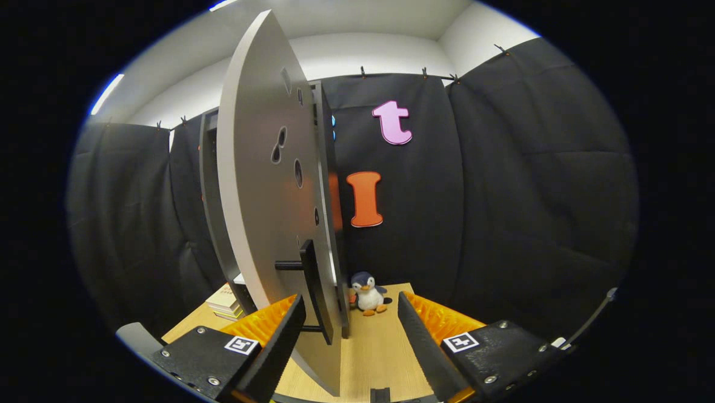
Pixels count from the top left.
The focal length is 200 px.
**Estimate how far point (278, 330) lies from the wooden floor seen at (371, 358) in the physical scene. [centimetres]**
59.1 cm

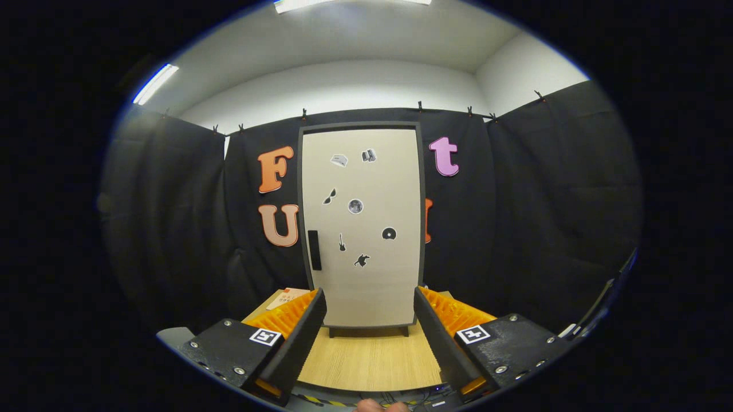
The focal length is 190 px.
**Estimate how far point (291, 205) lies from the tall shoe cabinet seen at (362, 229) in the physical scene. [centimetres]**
76.1 cm

